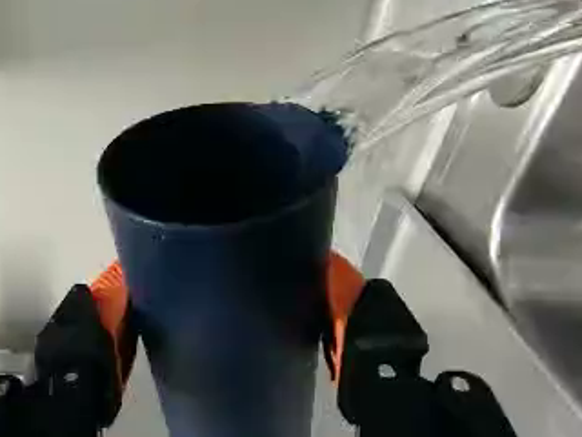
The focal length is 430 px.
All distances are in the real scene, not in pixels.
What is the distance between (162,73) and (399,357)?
37.8cm

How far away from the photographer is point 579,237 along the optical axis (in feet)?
1.31

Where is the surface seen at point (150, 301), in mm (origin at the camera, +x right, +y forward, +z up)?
(-37, 112, -22)

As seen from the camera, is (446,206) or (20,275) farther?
(20,275)

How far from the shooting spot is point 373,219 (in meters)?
0.53

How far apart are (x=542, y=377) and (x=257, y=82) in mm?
339

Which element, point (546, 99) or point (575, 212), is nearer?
point (546, 99)

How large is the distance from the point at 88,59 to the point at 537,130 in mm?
398

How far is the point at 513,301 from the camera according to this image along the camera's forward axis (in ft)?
1.21

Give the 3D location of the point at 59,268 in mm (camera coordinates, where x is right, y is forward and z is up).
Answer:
(-298, 528, -66)

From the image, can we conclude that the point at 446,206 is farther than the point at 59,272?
No

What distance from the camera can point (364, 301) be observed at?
142mm

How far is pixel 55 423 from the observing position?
10.7 centimetres

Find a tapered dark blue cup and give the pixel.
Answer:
[237, 361]

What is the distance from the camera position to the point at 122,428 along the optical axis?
0.43 meters

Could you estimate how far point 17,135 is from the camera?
42.2 centimetres

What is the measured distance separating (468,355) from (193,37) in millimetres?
382

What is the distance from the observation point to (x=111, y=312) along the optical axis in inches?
5.56
